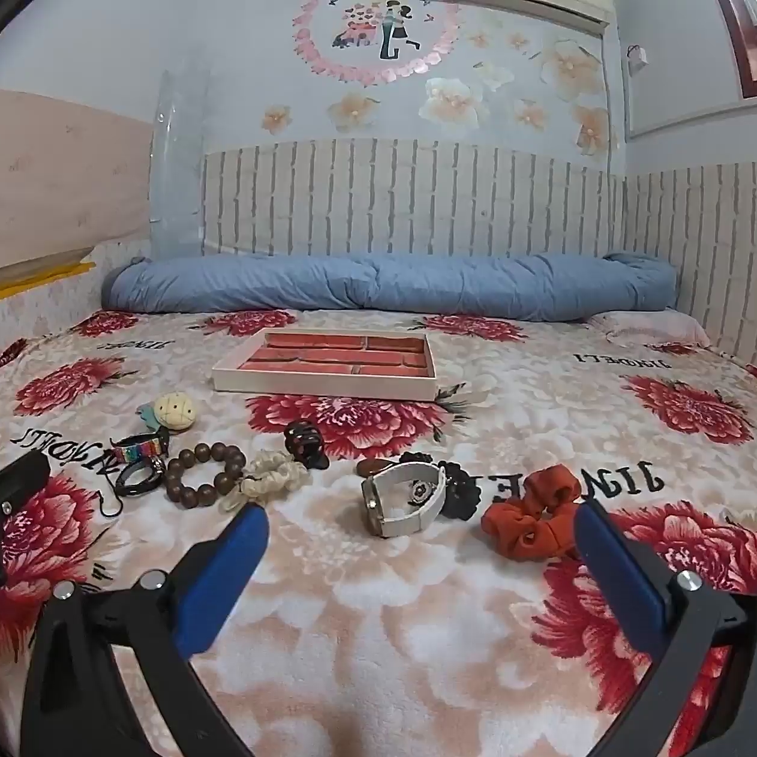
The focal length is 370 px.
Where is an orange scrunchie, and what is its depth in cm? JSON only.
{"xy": [529, 519], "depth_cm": 24.9}
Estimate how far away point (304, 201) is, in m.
1.28
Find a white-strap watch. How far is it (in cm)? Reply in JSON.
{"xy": [403, 501], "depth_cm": 31.6}
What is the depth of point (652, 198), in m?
1.11
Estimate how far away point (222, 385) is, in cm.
48.9
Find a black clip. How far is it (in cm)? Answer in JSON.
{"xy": [305, 444], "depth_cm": 32.2}
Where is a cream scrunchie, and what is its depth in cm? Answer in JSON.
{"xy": [272, 477], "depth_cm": 27.5}
